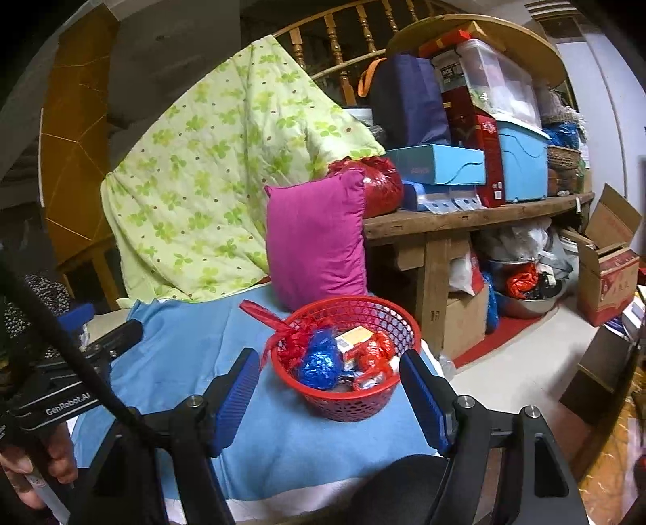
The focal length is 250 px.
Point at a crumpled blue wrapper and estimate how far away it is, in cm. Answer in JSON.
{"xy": [320, 359], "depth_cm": 36.5}
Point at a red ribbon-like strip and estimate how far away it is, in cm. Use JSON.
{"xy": [263, 313], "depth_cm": 41.8}
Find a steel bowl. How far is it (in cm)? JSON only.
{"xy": [529, 303], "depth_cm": 95.1}
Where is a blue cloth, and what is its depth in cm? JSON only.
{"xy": [181, 363], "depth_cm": 59.2}
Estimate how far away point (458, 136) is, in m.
0.633
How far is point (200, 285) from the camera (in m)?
1.059
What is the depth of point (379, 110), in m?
0.700
